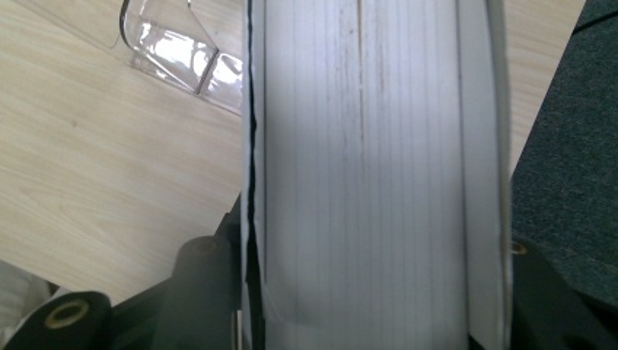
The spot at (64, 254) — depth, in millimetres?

303 mm

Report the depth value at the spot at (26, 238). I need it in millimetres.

306 mm

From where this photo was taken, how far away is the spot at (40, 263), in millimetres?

305 mm

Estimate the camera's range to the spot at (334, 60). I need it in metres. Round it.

0.07 m

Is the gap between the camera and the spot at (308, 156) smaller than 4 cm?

no

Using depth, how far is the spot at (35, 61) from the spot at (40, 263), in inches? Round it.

8 in

